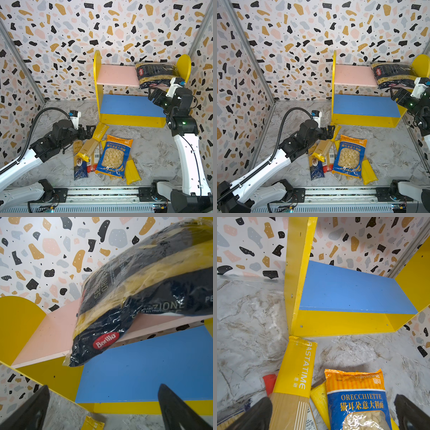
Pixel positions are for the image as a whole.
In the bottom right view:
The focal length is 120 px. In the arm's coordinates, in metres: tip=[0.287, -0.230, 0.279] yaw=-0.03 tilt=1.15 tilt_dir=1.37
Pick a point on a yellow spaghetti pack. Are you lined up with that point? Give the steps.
Yellow spaghetti pack: pixel (295, 370)
Going straight down, the gripper lands at: (294, 424)
Offset right in the picture ≈ -0.016 m
Offset up in the picture ≈ 0.107 m
Picture right, in the arm's axes = (cos(yaw), sin(yaw)) = (cos(-0.03), sin(-0.03)) = (1.000, -0.030)
Picture up, in the arm's axes = (-sin(yaw), cos(yaw)) = (0.030, 1.000)
Move = offset right * picture right + offset up * picture up = -0.016 * (1.000, -0.030) + 0.107 * (0.030, 1.000) = (-0.013, 0.107) m
Target = tip + move = (0.287, -0.230) + (-0.013, 0.107) = (0.274, -0.123) m
Length of the move = sqrt((-0.013)^2 + 0.107^2) = 0.108 m
Lined up (within 0.02 m)? 0.108 >= 0.02, so no
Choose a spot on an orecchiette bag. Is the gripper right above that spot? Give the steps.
Orecchiette bag: pixel (360, 404)
Going straight down, the gripper lands at: (294, 424)
Offset right in the picture ≈ 0.147 m
Offset up in the picture ≈ 0.038 m
Picture right, in the arm's axes = (cos(yaw), sin(yaw)) = (cos(-0.03), sin(-0.03)) = (1.000, -0.030)
Picture up, in the arm's axes = (-sin(yaw), cos(yaw)) = (0.030, 1.000)
Move = offset right * picture right + offset up * picture up = 0.147 * (1.000, -0.030) + 0.038 * (0.030, 1.000) = (0.148, 0.034) m
Target = tip + move = (0.287, -0.230) + (0.148, 0.034) = (0.435, -0.196) m
Length of the move = sqrt(0.148^2 + 0.034^2) = 0.152 m
Lined up (within 0.02 m)? 0.152 >= 0.02, so no
